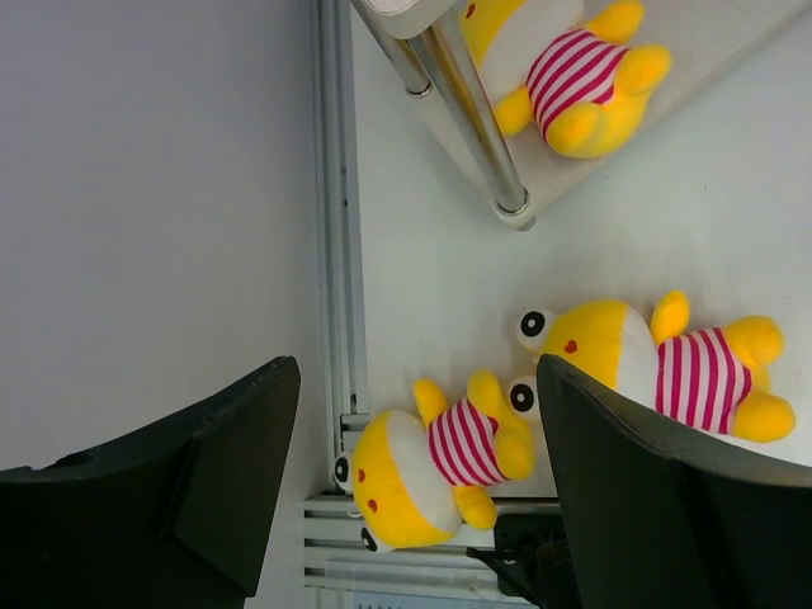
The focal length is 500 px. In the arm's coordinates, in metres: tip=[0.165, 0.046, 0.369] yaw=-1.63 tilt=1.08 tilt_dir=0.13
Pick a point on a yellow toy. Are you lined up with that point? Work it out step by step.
Yellow toy: at (415, 475)
Going straight down, the gripper lands at: (543, 387)
Gap right in the image ≈ -0.105 m
Gap up in the image ≈ -0.076 m
Image right, in the arm's axes = (cos(yaw), sin(yaw)) = (cos(-1.63), sin(-1.63)) = (-0.059, -0.998)
Image up, in the arm's axes = (-sin(yaw), cos(yaw)) = (0.998, -0.059)
Move = gap right * image right + gap up * image up = -0.105 * (-0.059, -0.998) + (-0.076) * (0.998, -0.059) = (-0.070, 0.109) m
Target = tip + move = (0.165, 0.046) + (-0.070, 0.109) = (0.095, 0.155) m
Distance to move = sqrt((-0.070)^2 + 0.109^2) = 0.130 m
Lined up (within 0.02 m)? 0.130 >= 0.02, so no
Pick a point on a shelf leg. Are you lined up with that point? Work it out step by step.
Shelf leg: at (440, 50)
Going straight down, the gripper lands at: (543, 387)
Gap right in the image ≈ -0.007 m
Gap up in the image ≈ 0.148 m
Image right, in the arm's axes = (cos(yaw), sin(yaw)) = (cos(-1.63), sin(-1.63)) = (-0.059, -0.998)
Image up, in the arm's axes = (-sin(yaw), cos(yaw)) = (0.998, -0.059)
Move = gap right * image right + gap up * image up = -0.007 * (-0.059, -0.998) + 0.148 * (0.998, -0.059) = (0.148, -0.002) m
Target = tip + move = (0.165, 0.046) + (0.148, -0.002) = (0.313, 0.044) m
Distance to move = sqrt(0.148^2 + (-0.002)^2) = 0.148 m
Lined up (within 0.02 m)? 0.148 >= 0.02, so no
